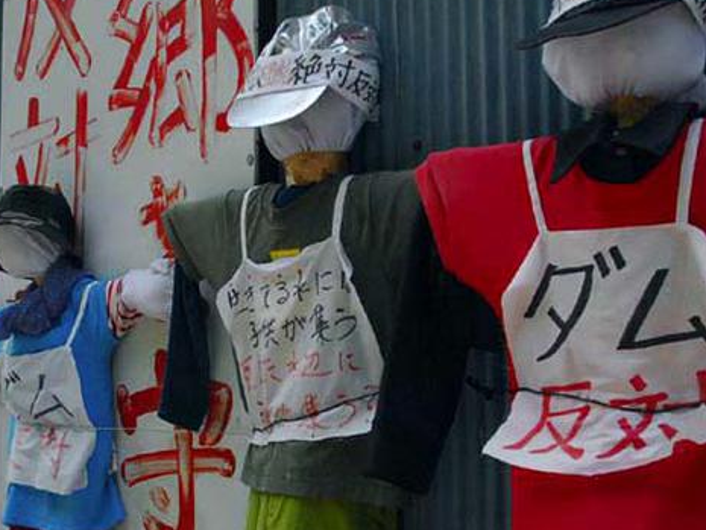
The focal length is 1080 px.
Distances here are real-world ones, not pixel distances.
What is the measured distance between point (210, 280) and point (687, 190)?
3.84 feet

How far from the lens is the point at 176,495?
277 centimetres

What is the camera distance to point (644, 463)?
5.24 ft

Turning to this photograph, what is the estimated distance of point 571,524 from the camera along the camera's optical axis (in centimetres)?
167

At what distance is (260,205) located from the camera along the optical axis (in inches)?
91.7

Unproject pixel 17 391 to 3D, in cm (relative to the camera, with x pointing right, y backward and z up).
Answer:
(-97, -303, -36)

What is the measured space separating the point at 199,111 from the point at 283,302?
2.47 ft

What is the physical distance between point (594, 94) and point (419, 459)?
69 centimetres

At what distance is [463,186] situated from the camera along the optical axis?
1851 millimetres

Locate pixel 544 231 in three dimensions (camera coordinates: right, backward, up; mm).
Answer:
(297, -1723, 52)

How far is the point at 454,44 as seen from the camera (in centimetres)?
224

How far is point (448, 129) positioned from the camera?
2.26 meters

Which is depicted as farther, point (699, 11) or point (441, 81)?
point (441, 81)

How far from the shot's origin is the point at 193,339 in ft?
8.40

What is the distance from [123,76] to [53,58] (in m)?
0.42

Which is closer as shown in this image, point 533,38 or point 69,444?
point 533,38

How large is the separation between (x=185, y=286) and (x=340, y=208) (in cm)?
57

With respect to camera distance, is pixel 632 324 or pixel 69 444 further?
pixel 69 444

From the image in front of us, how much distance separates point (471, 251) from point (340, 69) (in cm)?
58

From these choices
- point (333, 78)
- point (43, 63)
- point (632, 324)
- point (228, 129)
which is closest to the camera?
point (632, 324)

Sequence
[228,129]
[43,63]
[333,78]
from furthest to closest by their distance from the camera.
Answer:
[43,63], [228,129], [333,78]

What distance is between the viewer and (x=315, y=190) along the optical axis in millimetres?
2230

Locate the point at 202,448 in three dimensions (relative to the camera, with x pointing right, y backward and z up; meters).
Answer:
(-0.38, -2.70, -0.47)
